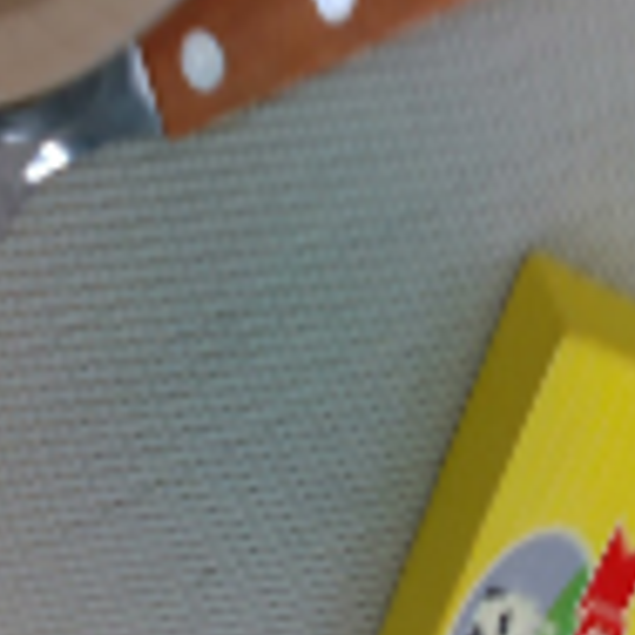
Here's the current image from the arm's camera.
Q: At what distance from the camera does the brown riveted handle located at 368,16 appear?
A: about 11.6 cm
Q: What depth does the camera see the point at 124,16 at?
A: about 10.8 cm
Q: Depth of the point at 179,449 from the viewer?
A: about 14.6 cm
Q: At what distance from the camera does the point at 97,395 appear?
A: about 14.1 cm
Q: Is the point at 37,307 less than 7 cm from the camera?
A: nope
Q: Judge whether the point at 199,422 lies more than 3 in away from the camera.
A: yep
